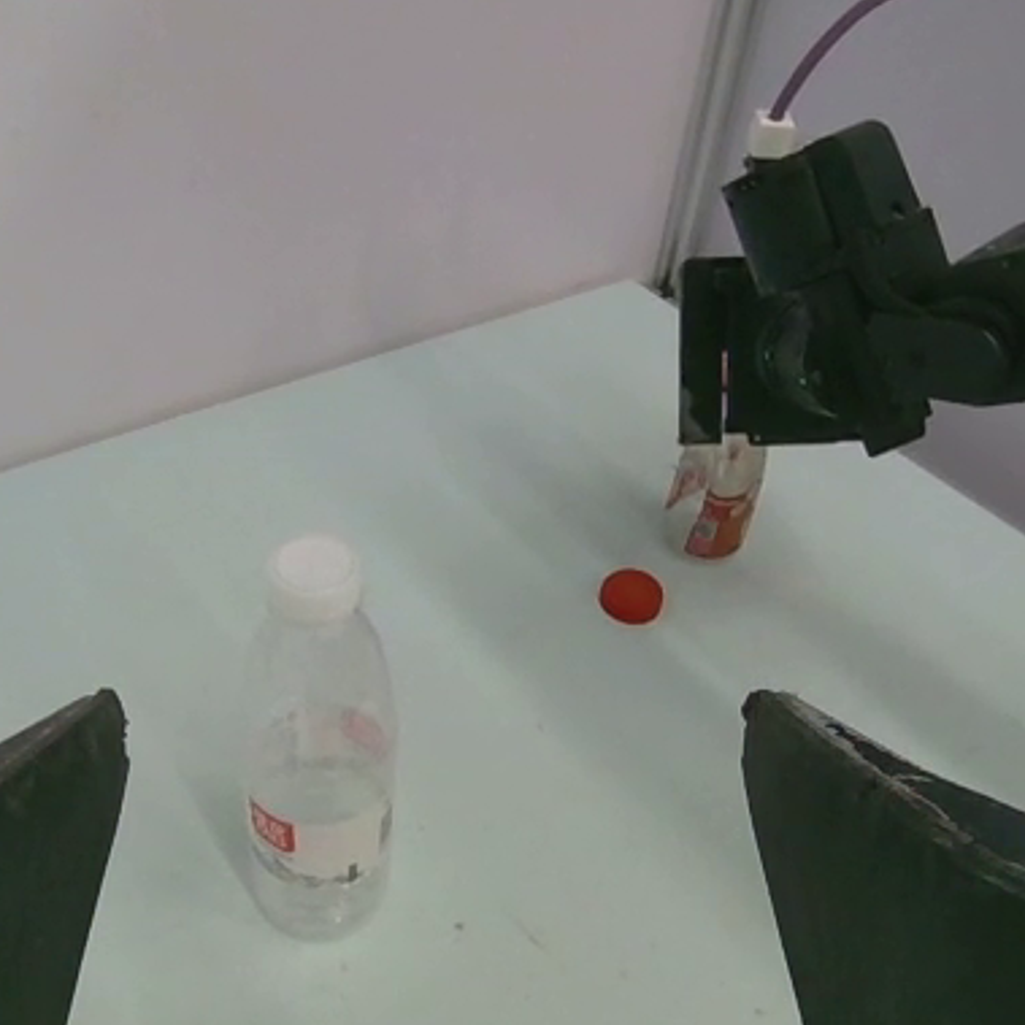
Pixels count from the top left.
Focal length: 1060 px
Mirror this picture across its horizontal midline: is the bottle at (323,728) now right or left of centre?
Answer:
Left.
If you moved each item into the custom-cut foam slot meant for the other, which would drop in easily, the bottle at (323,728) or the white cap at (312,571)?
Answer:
The white cap.
